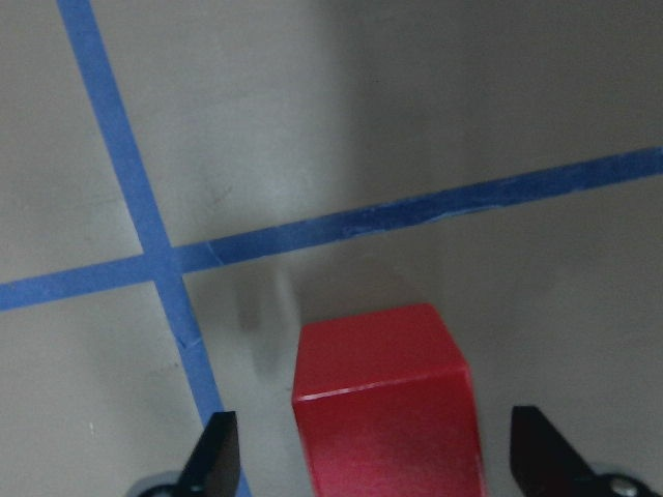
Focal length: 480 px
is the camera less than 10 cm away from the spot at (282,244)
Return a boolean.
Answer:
False
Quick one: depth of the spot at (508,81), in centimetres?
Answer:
15.4 cm or so.
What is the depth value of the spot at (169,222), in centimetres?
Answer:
Estimated at 16.5 cm.
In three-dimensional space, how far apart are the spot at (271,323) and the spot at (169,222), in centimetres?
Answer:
About 5.1 cm apart.
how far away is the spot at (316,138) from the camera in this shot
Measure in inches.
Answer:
The depth is 6.2 in.
